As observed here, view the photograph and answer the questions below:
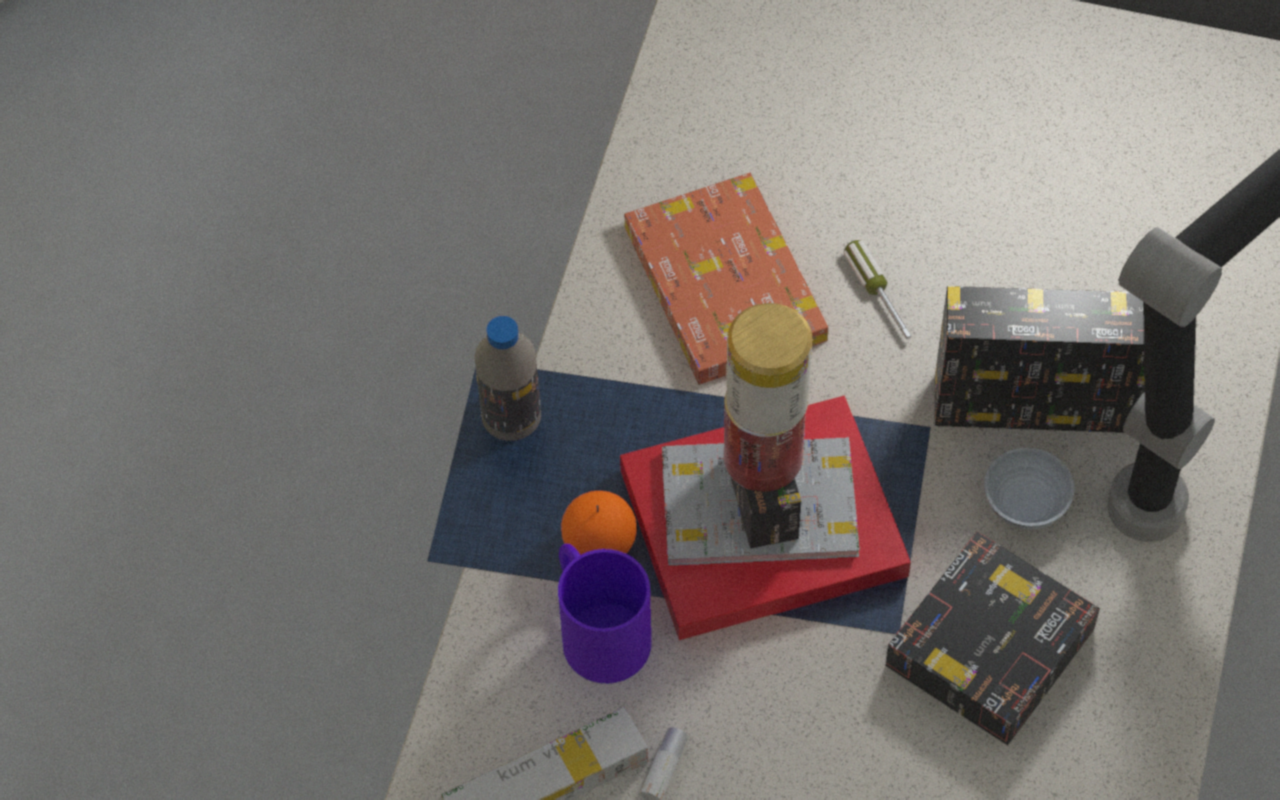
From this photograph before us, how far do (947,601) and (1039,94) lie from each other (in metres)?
0.644

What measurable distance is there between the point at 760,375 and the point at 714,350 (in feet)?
1.238

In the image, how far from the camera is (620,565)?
8.750ft

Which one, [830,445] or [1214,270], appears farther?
[830,445]

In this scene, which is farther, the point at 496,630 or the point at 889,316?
the point at 889,316

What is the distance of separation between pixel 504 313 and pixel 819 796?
1.229 m

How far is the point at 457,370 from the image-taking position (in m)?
3.676

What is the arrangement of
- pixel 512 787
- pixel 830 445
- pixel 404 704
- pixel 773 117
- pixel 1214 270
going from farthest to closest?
pixel 404 704 > pixel 773 117 > pixel 830 445 > pixel 512 787 > pixel 1214 270

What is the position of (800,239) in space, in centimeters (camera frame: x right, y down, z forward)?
(16.6, -16.6, 296.1)

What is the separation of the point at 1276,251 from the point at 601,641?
33.28 inches

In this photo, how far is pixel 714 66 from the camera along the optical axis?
3.079 metres

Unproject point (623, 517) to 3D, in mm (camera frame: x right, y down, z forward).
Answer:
(-16, 112, 2727)

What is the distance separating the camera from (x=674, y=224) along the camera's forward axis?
2940 mm

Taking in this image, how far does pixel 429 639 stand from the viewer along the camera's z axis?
3.477 metres

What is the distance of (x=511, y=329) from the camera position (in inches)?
107.07

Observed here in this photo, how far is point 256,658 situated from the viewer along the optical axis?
3468 mm

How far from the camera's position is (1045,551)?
2768mm
